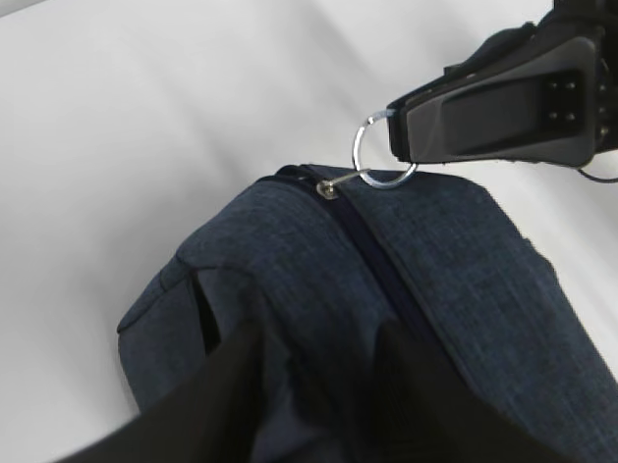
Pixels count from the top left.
Query: Can you tell how far the surface at (569,53) is from the camera? Roughly is fine.
Result: Somewhere near 19 cm.
Query: depth from camera for the surface at (539,211)
Roughly is fine.
Result: Depth: 43 cm.
Query: As seen in the photo, which lies farther from the camera: the surface at (277,167) or the surface at (411,55)?
Result: The surface at (411,55), it's more distant.
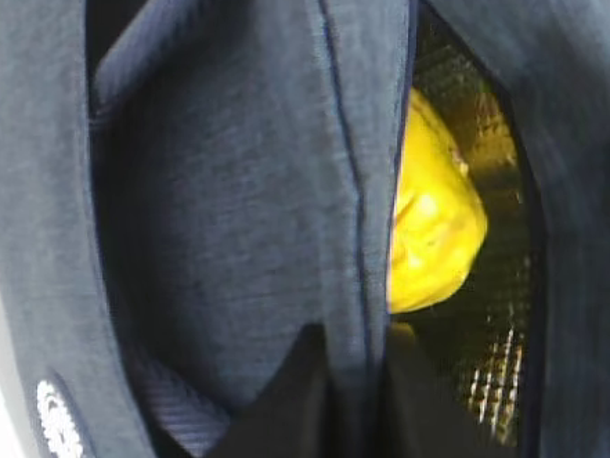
Query: Can you tell how far the surface at (274,350) is from the camera? Roughly is fine.
Result: Somewhere near 13 cm.
Query: depth from camera for the surface at (541,155)
Roughly is fine.
Result: Depth: 18 cm.
Query: As seen in the photo, which lies farther from the camera: the surface at (7,443) or the surface at (57,346)?
Result: The surface at (7,443), it's more distant.
